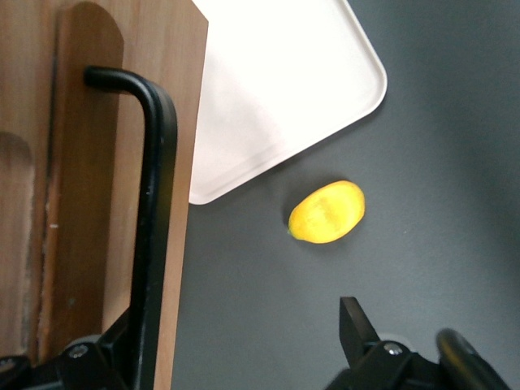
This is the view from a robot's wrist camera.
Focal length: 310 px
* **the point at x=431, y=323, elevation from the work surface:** 0.0 centimeters
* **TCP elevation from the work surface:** 22.0 centimeters
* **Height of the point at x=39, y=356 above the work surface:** 27.7 centimeters
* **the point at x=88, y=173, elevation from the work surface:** 25.5 centimeters
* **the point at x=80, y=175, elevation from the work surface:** 25.9 centimeters
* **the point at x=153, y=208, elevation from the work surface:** 26.9 centimeters
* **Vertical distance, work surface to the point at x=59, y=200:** 26.9 centimeters
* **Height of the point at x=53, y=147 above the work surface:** 27.0 centimeters
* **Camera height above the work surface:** 36.4 centimeters
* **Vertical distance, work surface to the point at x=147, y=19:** 21.9 centimeters
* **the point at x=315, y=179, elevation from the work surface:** 0.0 centimeters
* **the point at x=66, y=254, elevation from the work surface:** 26.6 centimeters
